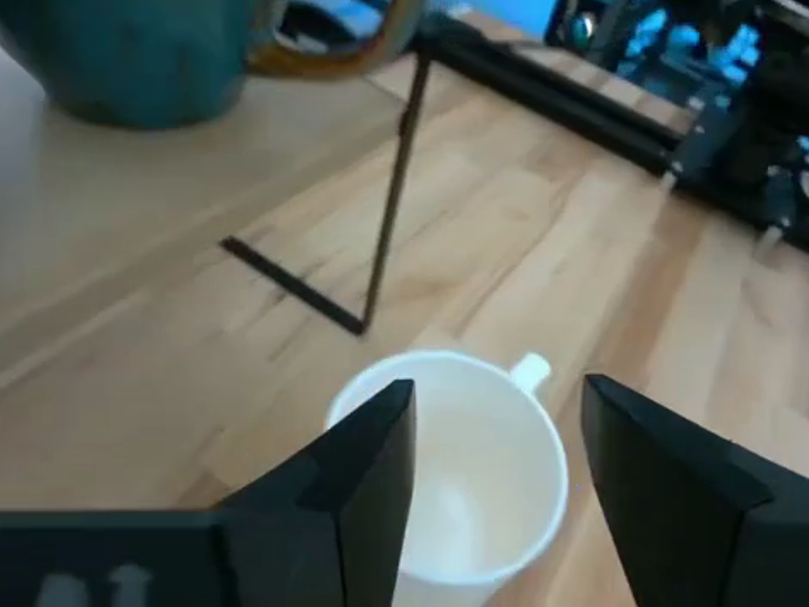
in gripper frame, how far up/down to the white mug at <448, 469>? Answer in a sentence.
The gripper's vertical error to the white mug at <448, 469>, expressed in its own frame, is 101 millimetres down.

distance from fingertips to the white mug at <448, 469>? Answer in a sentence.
The fingertips are 153 millimetres from the white mug at <448, 469>.

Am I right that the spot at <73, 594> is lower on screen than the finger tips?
Yes.

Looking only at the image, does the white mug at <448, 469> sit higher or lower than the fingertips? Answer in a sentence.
In the image, the white mug at <448, 469> appears lower than the fingertips.

